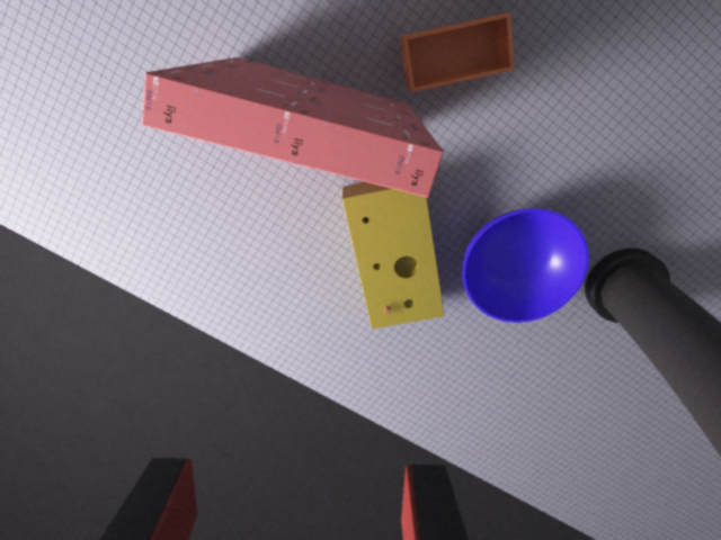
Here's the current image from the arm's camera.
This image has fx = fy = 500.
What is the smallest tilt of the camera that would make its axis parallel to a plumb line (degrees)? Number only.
25
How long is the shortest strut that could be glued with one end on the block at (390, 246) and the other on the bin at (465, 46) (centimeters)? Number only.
8.5
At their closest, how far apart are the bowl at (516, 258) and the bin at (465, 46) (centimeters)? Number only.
13.2
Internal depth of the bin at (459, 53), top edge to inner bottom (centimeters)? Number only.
3.7
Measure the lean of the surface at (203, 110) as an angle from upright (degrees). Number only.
90
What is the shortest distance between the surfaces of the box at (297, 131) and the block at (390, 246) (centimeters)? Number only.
4.4
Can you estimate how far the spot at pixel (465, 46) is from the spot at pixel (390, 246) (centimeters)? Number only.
20.7
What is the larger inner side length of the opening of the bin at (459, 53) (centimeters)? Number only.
8.8
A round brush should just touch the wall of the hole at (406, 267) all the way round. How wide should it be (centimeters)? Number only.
2.6
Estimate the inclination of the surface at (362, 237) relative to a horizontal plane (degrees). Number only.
0
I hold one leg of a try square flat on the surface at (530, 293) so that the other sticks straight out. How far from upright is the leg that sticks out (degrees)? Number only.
51
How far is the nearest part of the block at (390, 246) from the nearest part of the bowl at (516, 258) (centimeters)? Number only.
2.5
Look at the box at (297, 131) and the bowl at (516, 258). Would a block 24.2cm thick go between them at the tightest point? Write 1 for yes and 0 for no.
0
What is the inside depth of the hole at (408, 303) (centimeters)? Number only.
0.6
